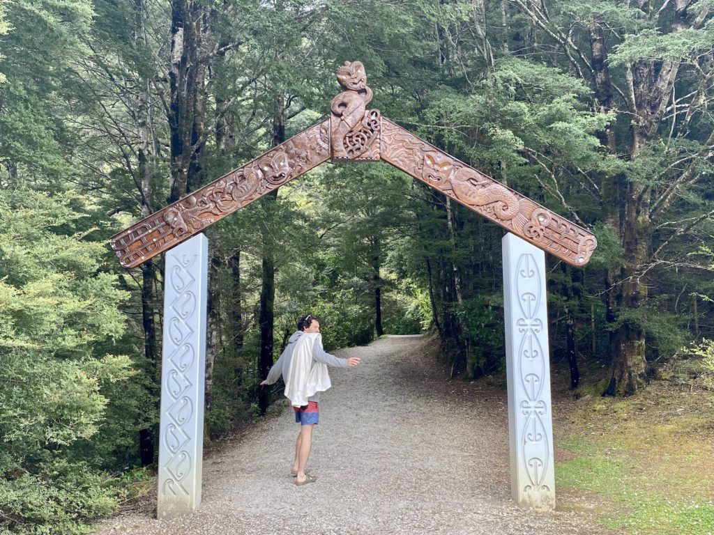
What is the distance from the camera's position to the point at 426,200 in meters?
14.9

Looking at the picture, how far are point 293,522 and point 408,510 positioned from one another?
1037 mm

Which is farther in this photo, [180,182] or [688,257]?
[688,257]

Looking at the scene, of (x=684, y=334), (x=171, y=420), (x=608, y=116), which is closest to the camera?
(x=171, y=420)

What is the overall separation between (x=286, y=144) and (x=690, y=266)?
26.9 ft

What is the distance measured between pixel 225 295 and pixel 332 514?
754 centimetres

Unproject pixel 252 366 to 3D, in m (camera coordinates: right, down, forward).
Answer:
(-2.57, 2.44, 14.80)

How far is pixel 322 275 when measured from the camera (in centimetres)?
2441

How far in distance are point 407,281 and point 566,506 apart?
17.5 meters

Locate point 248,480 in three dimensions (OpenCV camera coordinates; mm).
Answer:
(-1191, 2339, 6629)

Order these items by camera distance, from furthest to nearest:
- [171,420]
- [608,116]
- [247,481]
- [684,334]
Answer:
[684,334]
[608,116]
[247,481]
[171,420]

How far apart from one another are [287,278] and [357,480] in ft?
32.0

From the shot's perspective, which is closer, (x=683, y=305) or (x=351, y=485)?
(x=351, y=485)

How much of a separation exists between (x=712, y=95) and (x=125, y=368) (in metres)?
10.8

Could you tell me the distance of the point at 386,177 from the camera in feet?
30.7

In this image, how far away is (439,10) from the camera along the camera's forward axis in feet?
31.2

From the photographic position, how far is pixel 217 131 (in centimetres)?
1170

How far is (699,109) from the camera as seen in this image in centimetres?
1014

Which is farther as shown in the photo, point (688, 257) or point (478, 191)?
point (688, 257)

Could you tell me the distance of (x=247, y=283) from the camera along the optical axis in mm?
13992

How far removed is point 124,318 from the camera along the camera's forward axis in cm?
690

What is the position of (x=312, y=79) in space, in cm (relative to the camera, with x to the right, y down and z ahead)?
(-68, -286, 916)

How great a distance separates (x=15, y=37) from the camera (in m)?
7.46
